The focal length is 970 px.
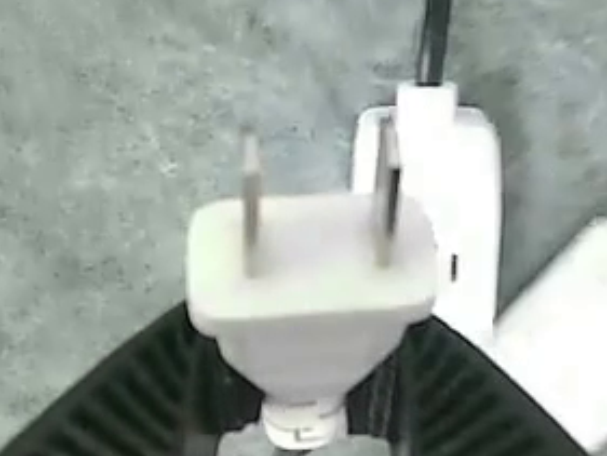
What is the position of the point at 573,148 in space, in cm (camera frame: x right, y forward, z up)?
(6.0, 21.2, 1.8)

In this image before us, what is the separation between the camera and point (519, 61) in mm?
207

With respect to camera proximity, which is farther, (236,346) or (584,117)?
(584,117)

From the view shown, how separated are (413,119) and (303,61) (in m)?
0.031

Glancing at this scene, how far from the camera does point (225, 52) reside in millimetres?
213

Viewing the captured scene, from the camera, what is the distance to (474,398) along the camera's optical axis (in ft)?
0.355

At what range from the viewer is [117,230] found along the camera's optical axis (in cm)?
23.0

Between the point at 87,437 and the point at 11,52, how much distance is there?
138 millimetres

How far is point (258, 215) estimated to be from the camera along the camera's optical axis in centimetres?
10.0

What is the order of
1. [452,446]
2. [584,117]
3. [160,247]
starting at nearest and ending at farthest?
1. [452,446]
2. [584,117]
3. [160,247]

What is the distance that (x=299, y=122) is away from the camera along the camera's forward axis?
0.217 metres

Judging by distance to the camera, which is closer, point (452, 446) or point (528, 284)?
point (452, 446)

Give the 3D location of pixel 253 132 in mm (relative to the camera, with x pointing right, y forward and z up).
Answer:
(-11, 219, 21)

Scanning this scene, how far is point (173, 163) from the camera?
0.223 m

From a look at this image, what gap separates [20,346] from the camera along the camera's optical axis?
0.243 m

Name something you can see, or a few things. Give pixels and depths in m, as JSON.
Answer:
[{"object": "white plug", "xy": [312, 264], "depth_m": 0.101}, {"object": "boxy outlet socket", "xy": [450, 171], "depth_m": 0.198}]

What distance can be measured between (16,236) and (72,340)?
0.028m

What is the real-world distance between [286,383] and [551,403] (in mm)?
111
